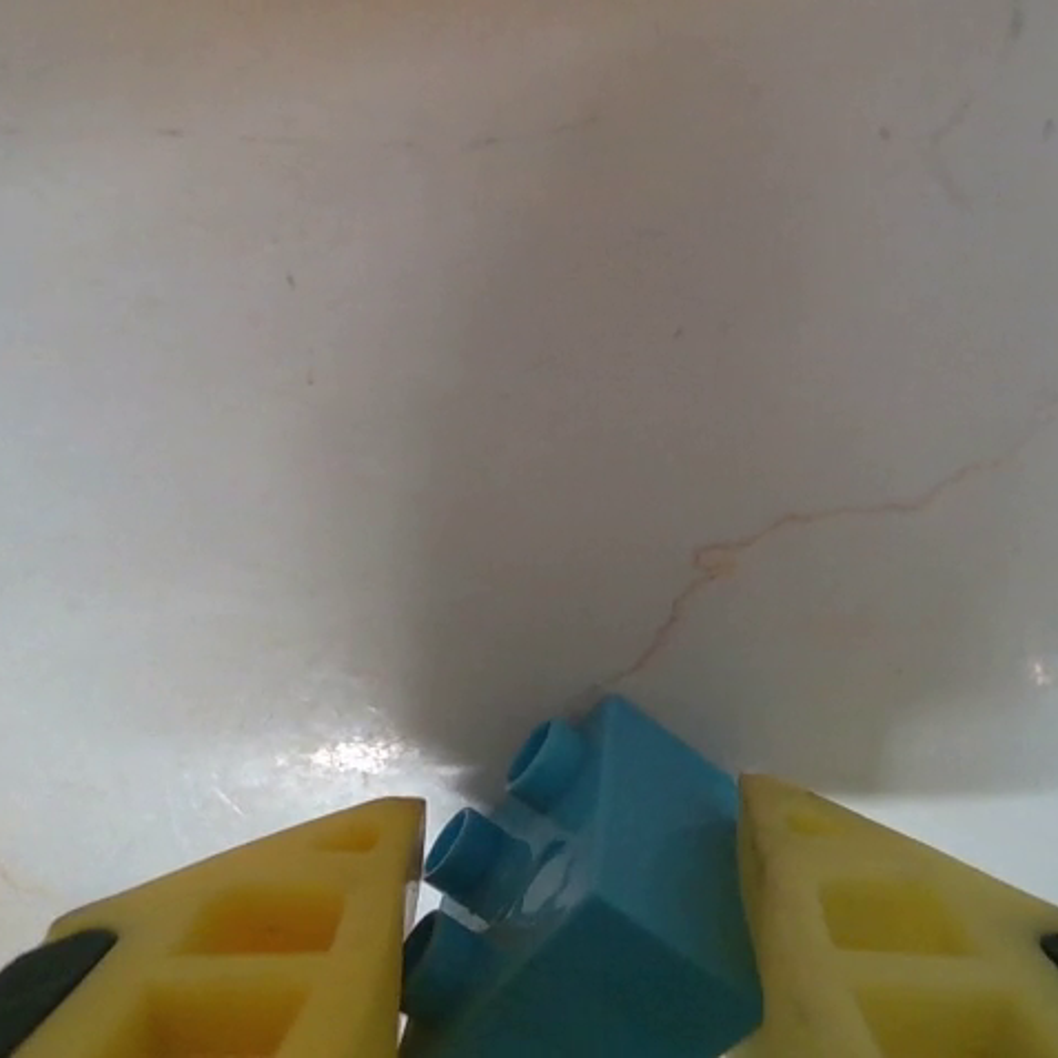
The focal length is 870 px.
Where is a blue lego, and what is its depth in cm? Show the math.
Position in the image: (588, 934)
Edge pixels: (424, 877), (737, 877)
Size in pixels = 737 - 424 = 313 px
Actual size: about 2.6 cm
Depth = focal length * actual size / size in pixels = 870 * 2.6 / 313 = 7.2 cm
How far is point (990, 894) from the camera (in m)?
0.070
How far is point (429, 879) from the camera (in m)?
0.072
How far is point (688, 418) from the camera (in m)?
0.087
